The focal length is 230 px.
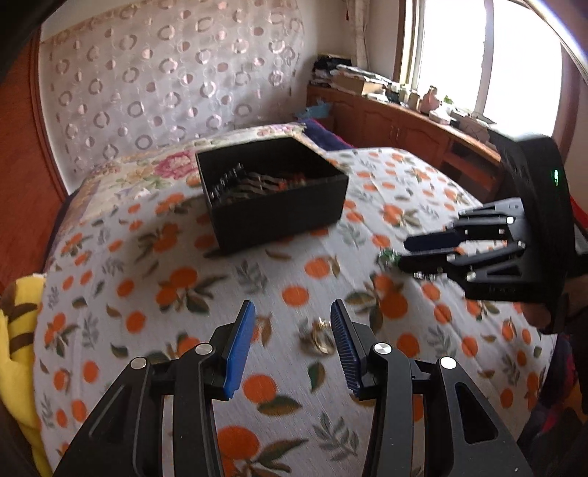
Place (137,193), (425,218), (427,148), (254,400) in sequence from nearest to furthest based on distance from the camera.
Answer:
(254,400) < (425,218) < (137,193) < (427,148)

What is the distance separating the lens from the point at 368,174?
326 millimetres

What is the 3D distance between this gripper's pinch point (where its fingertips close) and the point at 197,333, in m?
0.078

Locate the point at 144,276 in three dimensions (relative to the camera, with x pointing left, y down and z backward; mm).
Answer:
(141, 25, -178)

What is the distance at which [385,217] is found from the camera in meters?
0.251

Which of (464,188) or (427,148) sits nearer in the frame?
(427,148)

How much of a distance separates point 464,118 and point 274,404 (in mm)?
1824

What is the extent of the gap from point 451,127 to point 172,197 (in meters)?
1.578

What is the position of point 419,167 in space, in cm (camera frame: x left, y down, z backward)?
(-24.6, -16.0, -37.3)

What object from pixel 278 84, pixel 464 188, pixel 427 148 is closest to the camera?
pixel 427 148

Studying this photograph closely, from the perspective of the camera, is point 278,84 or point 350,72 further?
point 278,84

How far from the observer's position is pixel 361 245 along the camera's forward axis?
0.713 ft

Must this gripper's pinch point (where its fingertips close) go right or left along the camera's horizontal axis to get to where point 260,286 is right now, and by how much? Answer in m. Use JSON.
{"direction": "left", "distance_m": 0.027}

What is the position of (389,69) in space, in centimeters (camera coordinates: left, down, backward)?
(-83.8, -158.6, -137.5)

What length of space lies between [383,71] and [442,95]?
677 millimetres

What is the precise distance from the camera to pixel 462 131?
105.3 cm

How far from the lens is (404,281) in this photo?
18.8cm

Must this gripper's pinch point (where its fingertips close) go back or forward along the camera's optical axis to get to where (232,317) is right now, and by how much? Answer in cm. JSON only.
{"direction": "forward", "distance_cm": 2.9}

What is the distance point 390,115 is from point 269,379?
65.08 inches

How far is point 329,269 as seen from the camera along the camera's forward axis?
0.639ft

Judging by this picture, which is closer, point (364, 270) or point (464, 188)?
point (364, 270)

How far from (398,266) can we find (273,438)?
0.585 feet

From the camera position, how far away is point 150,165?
36.70 inches

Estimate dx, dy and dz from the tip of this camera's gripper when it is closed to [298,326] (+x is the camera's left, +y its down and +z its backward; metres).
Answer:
(-0.004, 0.021, -0.027)

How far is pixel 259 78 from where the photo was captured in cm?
158.3

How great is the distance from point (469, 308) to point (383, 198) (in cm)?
17.8

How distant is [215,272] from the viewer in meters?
0.187
